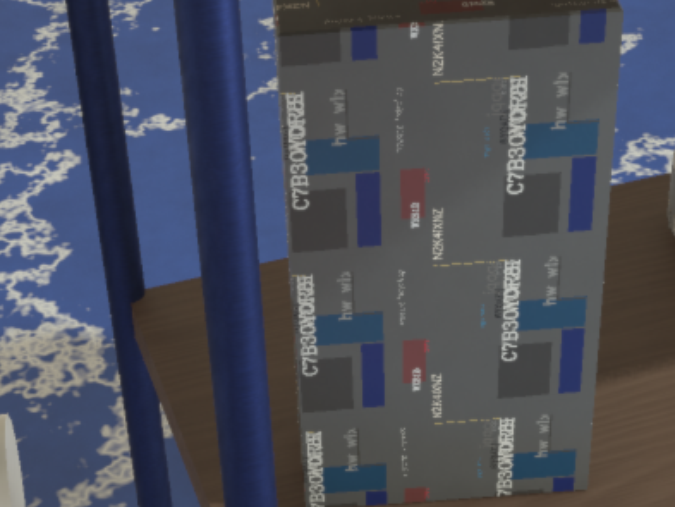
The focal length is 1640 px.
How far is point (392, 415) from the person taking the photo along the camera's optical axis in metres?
0.521

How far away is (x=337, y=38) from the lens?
0.443 metres

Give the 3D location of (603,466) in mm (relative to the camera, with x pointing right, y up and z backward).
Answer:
(90, -72, -557)

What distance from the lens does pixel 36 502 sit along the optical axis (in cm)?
93.0

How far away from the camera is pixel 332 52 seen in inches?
17.52

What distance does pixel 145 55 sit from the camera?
136.6 centimetres

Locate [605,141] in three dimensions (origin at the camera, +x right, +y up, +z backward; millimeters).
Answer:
(76, 32, -469)

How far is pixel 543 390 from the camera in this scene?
1.707 ft

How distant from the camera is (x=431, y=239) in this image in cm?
48.3

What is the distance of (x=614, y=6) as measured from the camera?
0.446m

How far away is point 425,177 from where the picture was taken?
471mm
